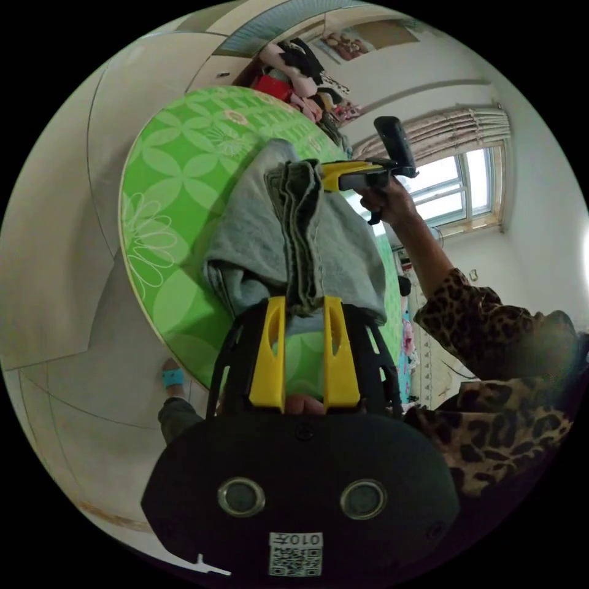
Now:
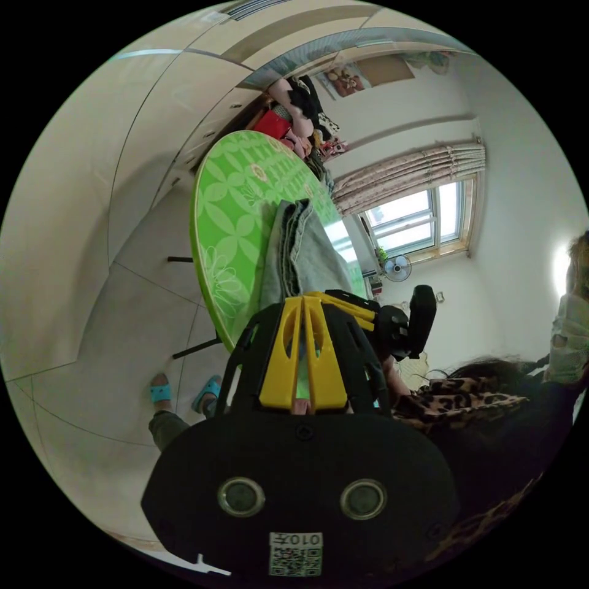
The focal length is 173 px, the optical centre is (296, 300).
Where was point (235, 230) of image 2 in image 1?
[182, 171]
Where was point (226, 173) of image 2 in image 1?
[184, 118]
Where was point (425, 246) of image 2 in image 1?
[456, 218]
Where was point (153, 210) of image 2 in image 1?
hidden
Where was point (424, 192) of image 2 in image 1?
[451, 159]
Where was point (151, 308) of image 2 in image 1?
hidden
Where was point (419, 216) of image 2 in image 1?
[448, 186]
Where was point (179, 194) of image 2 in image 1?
hidden
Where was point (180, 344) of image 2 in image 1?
hidden
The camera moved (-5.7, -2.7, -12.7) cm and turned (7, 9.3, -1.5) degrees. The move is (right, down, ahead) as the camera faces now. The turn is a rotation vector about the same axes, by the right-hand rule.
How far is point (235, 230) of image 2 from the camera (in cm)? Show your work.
Match in image 1: (182, 171)
Lens distortion: too large to triangulate
Depth ≈ 27.1 cm
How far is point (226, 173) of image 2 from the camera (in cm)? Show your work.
Match in image 1: (184, 118)
Lens distortion: too large to triangulate
Depth ≈ 27.3 cm
